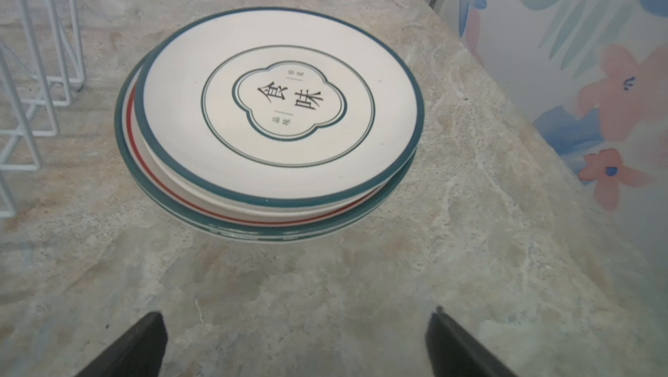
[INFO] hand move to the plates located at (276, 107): 11 mm left, 39 mm up, 123 mm forward
